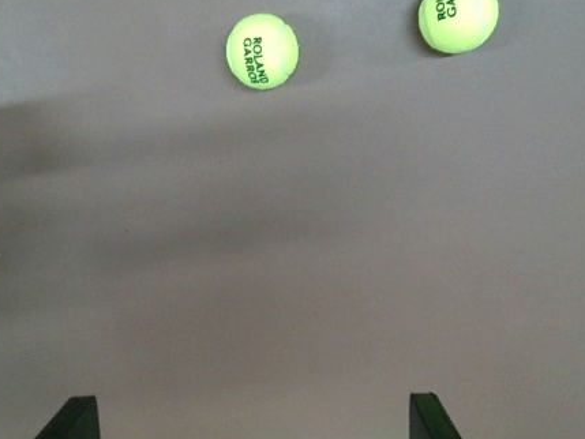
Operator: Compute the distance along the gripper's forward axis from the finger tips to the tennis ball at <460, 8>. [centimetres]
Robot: roughly 30.6cm
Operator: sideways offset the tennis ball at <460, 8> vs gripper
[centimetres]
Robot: right by 15.9cm
